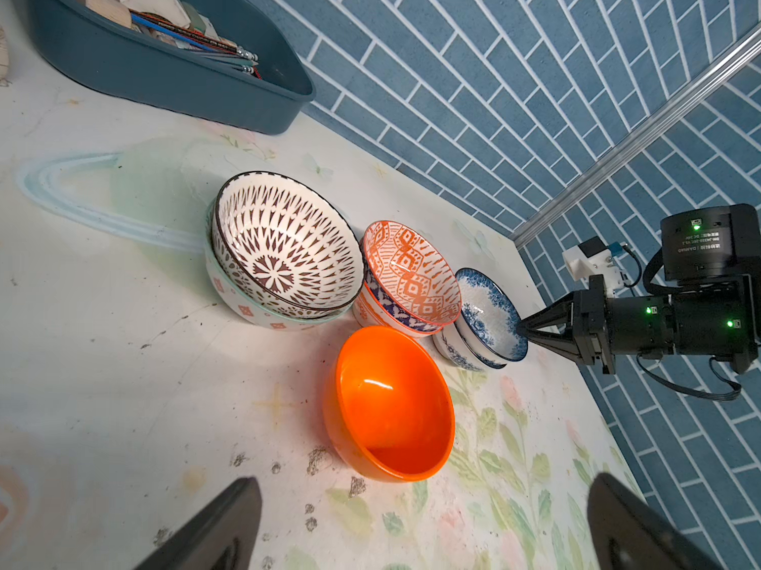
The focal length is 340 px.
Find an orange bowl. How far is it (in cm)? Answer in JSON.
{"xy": [394, 399], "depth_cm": 29.7}
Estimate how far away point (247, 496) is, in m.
0.09
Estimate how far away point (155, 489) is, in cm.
18.0
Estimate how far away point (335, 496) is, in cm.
24.0
